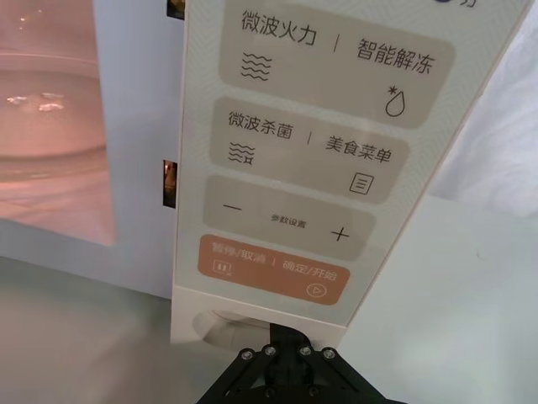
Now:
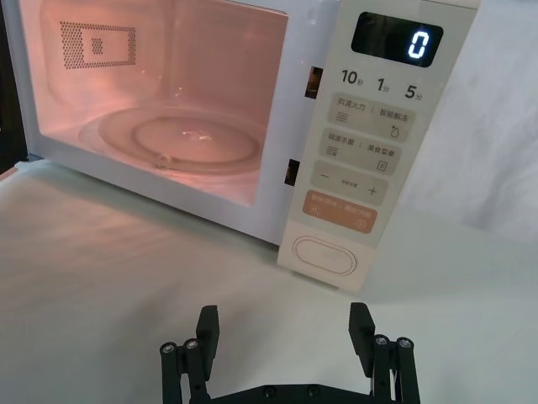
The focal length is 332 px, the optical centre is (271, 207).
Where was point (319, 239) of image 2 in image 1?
[240, 314]
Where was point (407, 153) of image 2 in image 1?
[422, 155]
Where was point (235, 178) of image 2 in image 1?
[95, 181]
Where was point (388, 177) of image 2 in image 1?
[376, 206]
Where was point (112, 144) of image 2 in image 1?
out of view
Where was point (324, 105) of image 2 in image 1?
[208, 33]
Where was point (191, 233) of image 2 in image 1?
[16, 295]
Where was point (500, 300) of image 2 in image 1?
[503, 318]
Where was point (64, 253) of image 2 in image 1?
out of view
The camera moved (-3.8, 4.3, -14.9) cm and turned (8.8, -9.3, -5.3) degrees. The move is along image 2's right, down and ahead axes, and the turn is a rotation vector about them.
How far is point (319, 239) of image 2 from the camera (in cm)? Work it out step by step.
Match in image 1: (240, 314)
Lens distortion: small
Corrected for the turn = (240, 314) rotated by (-8.8, 9.3, 5.3) degrees = (281, 372)
Shift in y = 372 − 239 = 133 px
Pixels from centre = 372 − 207 = 165 px
Depth = (focal length × move down − pixels from centre × move ahead) / shift = (332 × 4.3 − 165 × (-14.9)) / 133 = (1427.6 − (-2458.5)) / 133 = 3886.1 / 133 = 29.2 cm
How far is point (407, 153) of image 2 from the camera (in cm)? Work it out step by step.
Match in image 1: (422, 155)
Lens distortion: small
Corrected for the turn = (422, 155) rotated by (-8.8, 9.3, 5.3) degrees = (493, 222)
Shift in x = 493 − 407 = 86 px
Pixels from centre = 493 − 271 = 222 px
Depth = (focal length × move right − pixels from centre × move ahead) / shift = (332 × (-3.8) − 222 × (-14.9)) / 86 = (-1261.6 − (-3307.8)) / 86 = 2046.2 / 86 = 23.8 cm
